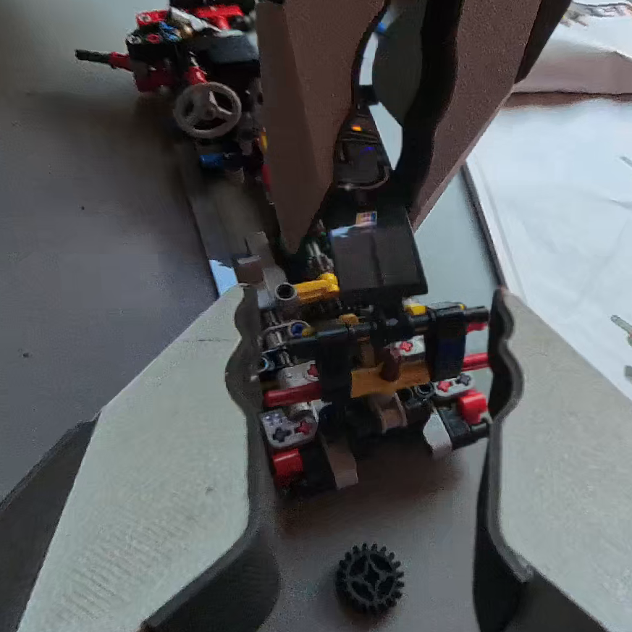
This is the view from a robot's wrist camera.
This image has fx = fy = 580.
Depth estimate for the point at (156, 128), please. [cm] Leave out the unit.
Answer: 27.6
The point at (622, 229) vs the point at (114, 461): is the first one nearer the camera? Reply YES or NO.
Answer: NO
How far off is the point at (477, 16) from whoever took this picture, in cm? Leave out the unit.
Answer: 15.1
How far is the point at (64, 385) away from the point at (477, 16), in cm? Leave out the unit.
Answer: 17.2
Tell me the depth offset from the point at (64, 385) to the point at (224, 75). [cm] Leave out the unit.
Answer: 3.8
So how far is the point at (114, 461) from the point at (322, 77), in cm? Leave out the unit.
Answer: 10.2
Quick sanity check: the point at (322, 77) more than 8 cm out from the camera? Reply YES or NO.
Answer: YES
